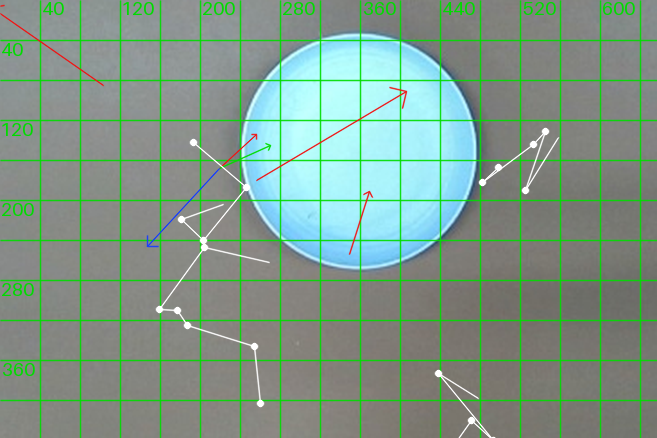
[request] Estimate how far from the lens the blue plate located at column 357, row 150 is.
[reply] 0.604 m
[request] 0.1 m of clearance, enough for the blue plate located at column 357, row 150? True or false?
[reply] false
